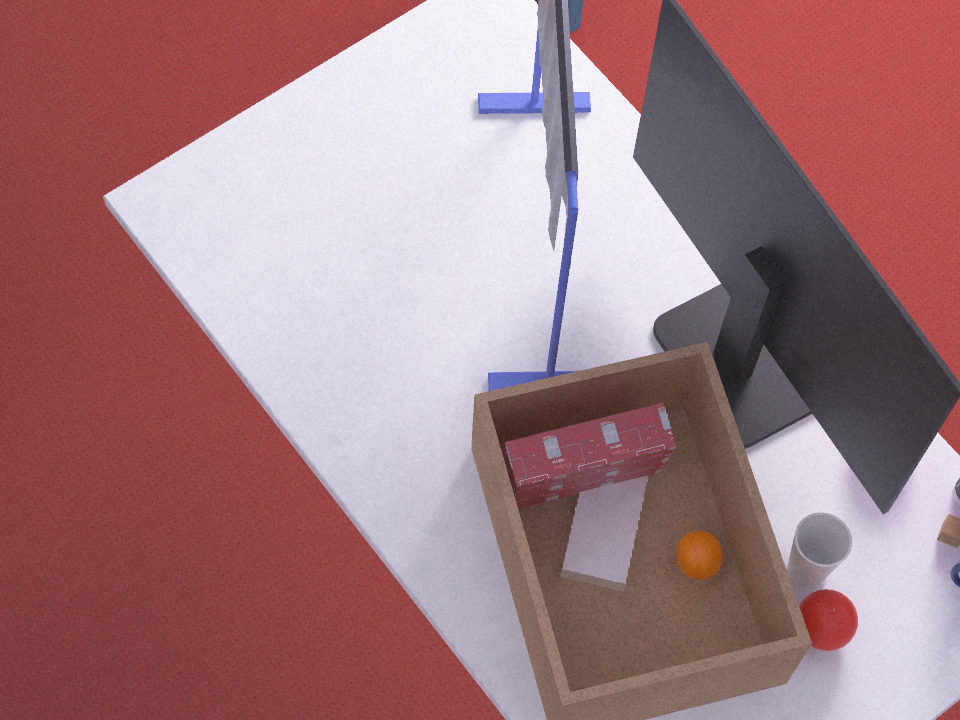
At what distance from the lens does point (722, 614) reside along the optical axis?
7.713ft

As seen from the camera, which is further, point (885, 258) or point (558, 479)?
point (885, 258)

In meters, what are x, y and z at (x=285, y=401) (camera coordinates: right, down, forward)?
(-0.256, 0.055, 2.464)

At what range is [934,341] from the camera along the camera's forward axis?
11.099 ft

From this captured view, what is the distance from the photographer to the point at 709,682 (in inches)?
86.84

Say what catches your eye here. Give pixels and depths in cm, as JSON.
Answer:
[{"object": "box", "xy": [589, 455], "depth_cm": 224.1}, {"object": "monitor", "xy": [782, 277], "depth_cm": 224.6}]

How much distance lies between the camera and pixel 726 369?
248.7 cm

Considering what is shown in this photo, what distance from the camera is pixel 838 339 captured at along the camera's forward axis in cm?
219.2

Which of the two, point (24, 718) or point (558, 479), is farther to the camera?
point (24, 718)

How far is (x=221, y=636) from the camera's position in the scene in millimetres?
3110

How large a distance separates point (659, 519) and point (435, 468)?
296 millimetres

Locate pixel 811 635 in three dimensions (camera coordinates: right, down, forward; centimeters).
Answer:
(40.6, 33.7, 229.3)

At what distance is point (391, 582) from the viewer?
315.9cm

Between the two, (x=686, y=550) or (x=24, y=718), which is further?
(x=24, y=718)

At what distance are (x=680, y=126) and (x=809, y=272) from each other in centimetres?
27.4

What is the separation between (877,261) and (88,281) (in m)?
1.444

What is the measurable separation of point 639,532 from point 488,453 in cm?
24.9

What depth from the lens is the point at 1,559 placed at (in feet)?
10.360
